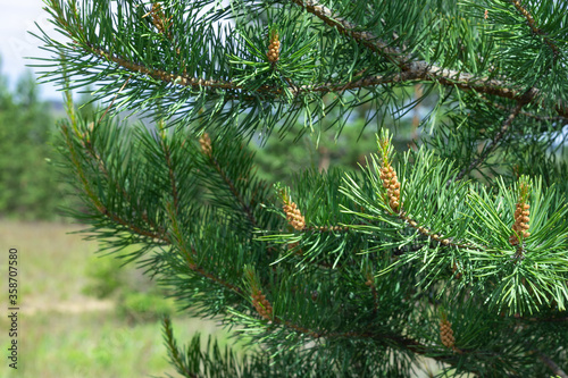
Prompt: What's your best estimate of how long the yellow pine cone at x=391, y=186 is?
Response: 1.2 inches.

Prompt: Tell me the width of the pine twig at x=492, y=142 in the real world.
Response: 0.3 inches.

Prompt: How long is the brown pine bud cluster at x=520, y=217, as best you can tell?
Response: 1.5 inches.

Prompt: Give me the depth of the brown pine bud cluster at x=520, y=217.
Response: 18.5 inches.

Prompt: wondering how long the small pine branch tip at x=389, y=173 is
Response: 2.0 inches.

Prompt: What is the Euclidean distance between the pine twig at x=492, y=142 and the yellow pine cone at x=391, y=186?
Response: 9.3 inches.

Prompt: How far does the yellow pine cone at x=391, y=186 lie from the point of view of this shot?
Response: 19.1 inches.

